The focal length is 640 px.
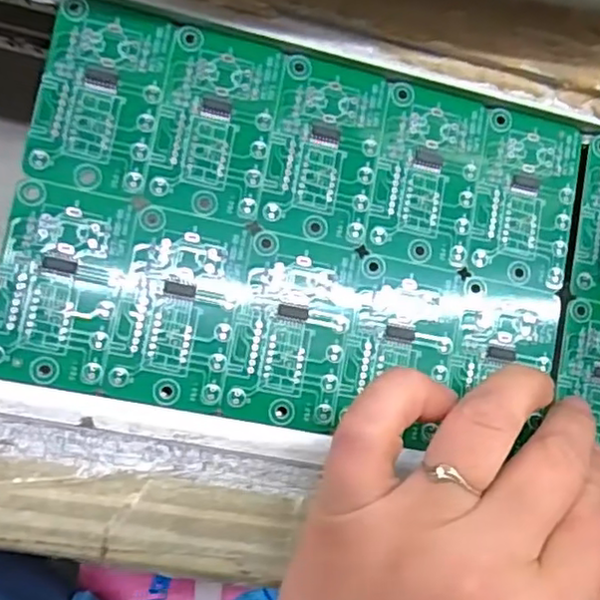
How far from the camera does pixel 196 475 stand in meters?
0.190

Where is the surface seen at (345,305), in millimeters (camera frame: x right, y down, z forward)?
(15, 2, 214)

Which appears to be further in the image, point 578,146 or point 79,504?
point 578,146

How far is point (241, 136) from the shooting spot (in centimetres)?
22.1

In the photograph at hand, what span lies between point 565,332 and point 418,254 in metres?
0.060

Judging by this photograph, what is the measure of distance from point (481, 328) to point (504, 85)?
8.6 centimetres

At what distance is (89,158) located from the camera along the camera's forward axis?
21.4 cm

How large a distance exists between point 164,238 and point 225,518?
90 millimetres

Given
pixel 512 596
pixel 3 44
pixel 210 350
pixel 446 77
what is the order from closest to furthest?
pixel 512 596 < pixel 210 350 < pixel 446 77 < pixel 3 44

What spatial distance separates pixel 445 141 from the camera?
0.751ft

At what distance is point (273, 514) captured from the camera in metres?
0.189

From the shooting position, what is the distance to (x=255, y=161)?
8.66 inches

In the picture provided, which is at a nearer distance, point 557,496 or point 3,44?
point 557,496

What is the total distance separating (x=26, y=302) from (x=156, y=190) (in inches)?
2.08

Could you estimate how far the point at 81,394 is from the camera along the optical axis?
0.200 metres

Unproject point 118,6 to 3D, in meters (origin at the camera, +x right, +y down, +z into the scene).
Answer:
(-0.058, -0.094, 0.224)

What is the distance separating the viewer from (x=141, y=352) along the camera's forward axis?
0.205 meters

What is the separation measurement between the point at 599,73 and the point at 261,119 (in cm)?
12.1

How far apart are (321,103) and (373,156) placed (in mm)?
25

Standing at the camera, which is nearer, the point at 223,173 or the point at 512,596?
the point at 512,596

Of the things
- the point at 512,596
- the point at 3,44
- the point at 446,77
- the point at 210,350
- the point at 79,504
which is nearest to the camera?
the point at 512,596

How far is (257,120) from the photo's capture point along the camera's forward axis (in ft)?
0.731

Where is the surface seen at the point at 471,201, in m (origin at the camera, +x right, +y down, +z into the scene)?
(0.061, -0.034, 0.226)
